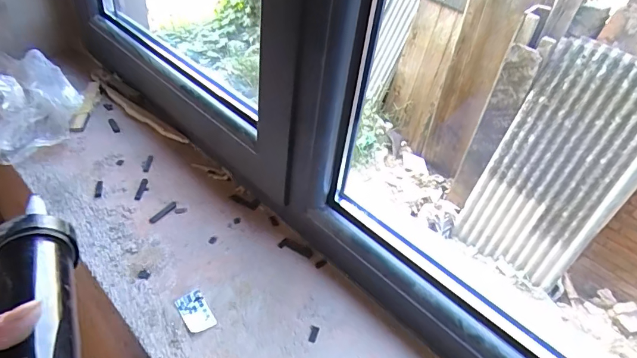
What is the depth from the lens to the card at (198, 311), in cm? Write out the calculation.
Opposite edges: (186, 294), (205, 330)
Actual span parallel to the image plane ≈ 4.7 cm
Span in pixels = √((205 - 186)² + (330 - 294)²) = 41 px
Focal length ≈ 430 px
Depth = focal length · actual span / span in pixels = 430 · 4.7 / 41 = 49.3 cm
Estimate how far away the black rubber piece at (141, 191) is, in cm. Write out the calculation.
Opposite edges: (146, 178), (137, 200)
Actual span parallel to the image plane ≈ 3.5 cm
Span in pixels = √((146 - 137)² + (200 - 178)²) = 24 px
Depth = focal length · actual span / span in pixels = 430 · 3.5 / 24 = 62.7 cm
